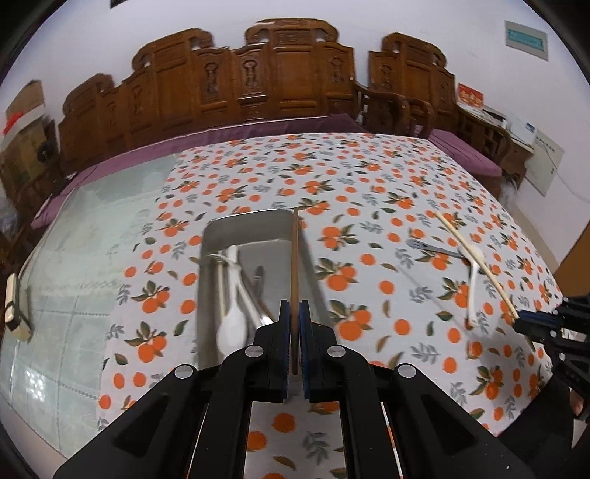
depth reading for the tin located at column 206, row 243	266 millimetres
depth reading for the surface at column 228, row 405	53 millimetres
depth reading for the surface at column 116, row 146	1001 millimetres
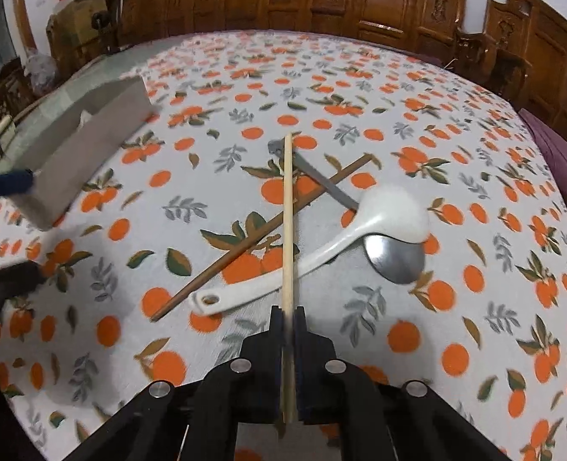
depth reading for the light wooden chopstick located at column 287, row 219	161 millimetres
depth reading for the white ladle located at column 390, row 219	153 millimetres
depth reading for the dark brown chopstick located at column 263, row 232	169 millimetres
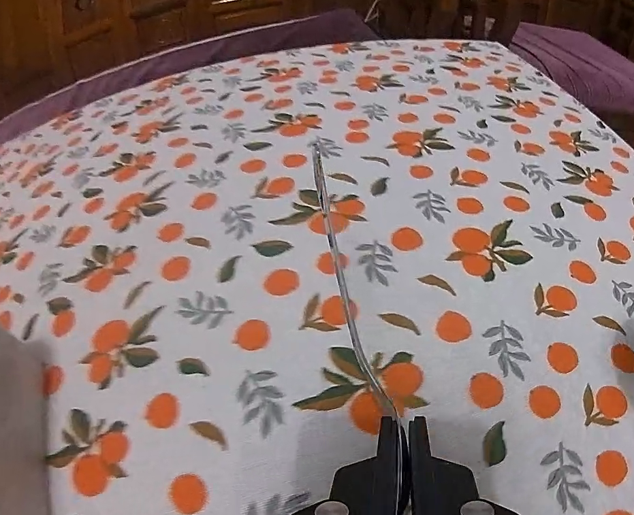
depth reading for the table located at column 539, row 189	309 millimetres
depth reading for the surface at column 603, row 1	989 millimetres
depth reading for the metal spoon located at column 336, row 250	275 millimetres
